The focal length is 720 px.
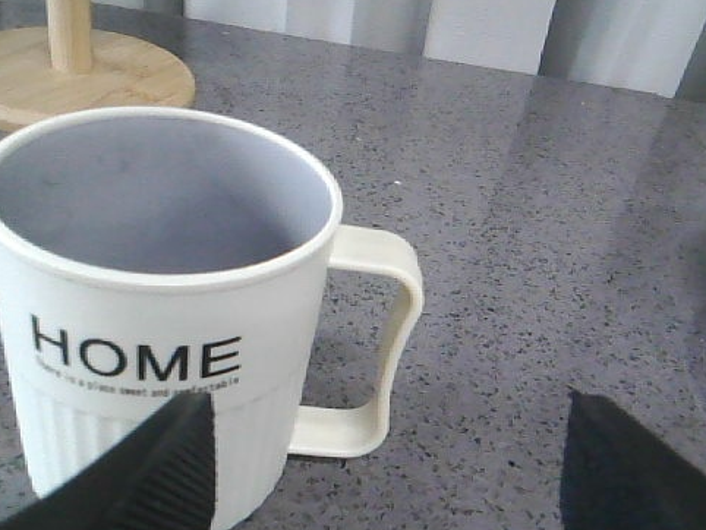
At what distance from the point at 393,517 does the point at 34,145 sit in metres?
0.146

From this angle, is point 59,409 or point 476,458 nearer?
point 59,409

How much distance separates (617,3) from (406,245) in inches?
18.08

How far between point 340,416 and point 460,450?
4.6 centimetres

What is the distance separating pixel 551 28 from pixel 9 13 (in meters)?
0.402

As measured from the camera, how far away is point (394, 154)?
0.428 metres

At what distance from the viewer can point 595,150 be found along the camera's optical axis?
18.95 inches

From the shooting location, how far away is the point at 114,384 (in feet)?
0.529

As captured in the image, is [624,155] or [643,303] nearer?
[643,303]

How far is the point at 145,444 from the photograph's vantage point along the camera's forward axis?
95 millimetres

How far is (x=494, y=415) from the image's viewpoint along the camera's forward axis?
26.5cm

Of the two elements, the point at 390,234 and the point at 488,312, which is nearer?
the point at 390,234

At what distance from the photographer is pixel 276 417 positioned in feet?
0.633

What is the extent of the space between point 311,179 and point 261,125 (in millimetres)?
243

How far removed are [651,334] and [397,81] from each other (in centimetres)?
28.0

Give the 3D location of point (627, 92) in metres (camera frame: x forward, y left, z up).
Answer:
(0.587, -0.226, 0.142)

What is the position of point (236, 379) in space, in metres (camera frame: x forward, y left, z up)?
(0.169, 0.027, -0.027)

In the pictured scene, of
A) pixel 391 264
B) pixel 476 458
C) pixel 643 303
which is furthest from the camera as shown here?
pixel 643 303

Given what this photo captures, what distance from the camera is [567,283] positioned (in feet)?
1.126

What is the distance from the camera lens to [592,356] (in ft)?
0.989

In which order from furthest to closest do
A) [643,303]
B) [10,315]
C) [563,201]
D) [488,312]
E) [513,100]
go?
[513,100]
[563,201]
[643,303]
[488,312]
[10,315]

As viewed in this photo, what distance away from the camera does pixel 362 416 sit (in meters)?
0.232

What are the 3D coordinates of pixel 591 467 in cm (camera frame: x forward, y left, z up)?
(10.1, -3.4, -2.9)
